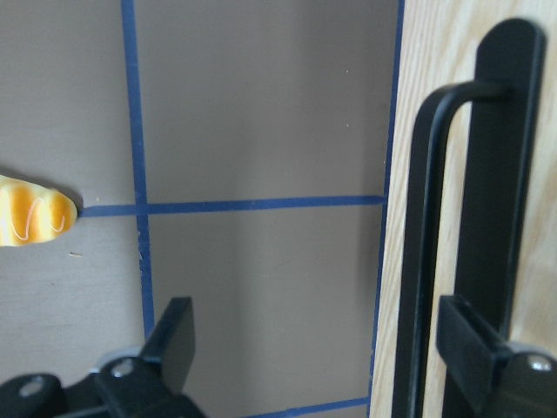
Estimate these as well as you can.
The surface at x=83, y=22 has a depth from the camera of 316 mm.
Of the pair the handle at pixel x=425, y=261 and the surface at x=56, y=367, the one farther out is the surface at x=56, y=367.
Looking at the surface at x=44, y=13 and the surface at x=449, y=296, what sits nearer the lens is the surface at x=449, y=296.
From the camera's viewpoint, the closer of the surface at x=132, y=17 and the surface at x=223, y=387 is the surface at x=132, y=17.
